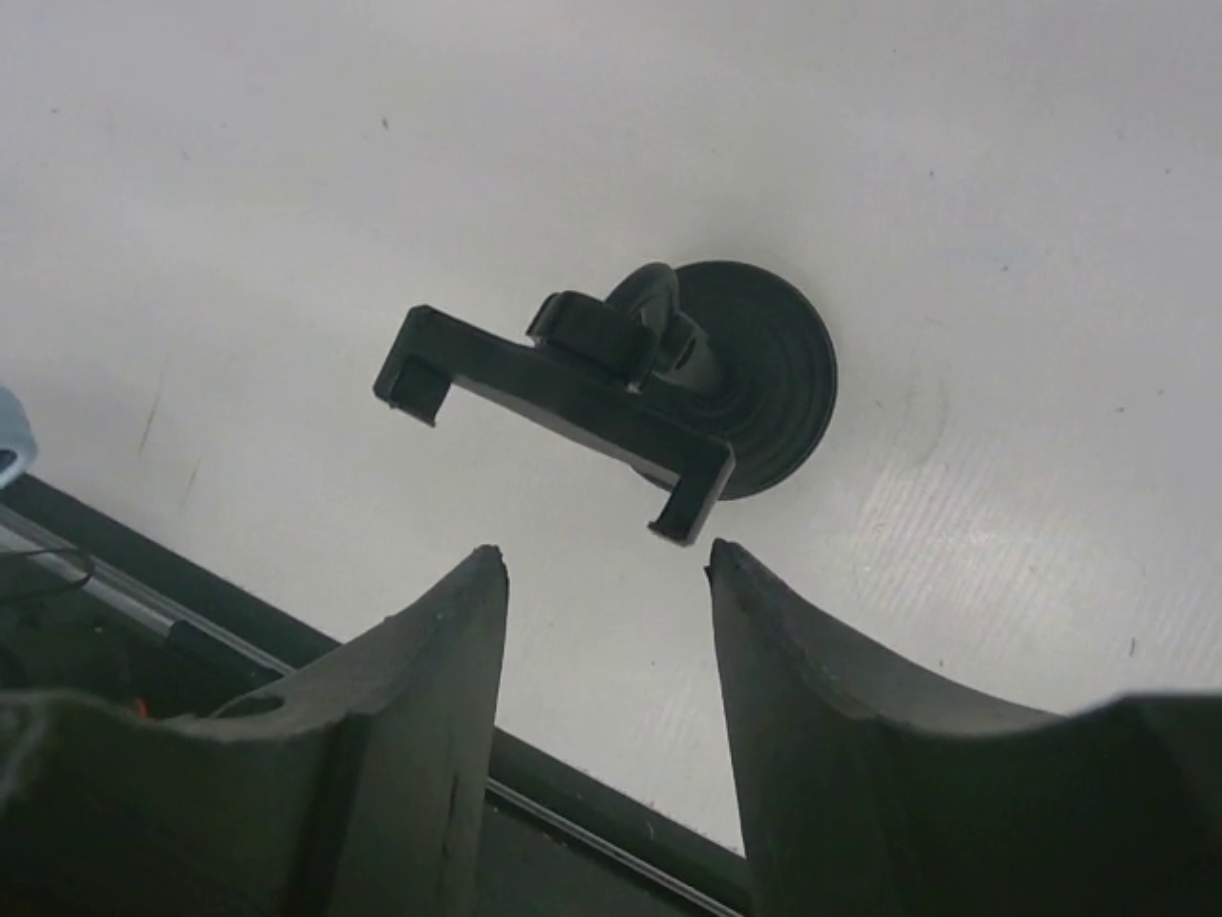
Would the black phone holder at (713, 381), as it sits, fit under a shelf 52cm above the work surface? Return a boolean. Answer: true
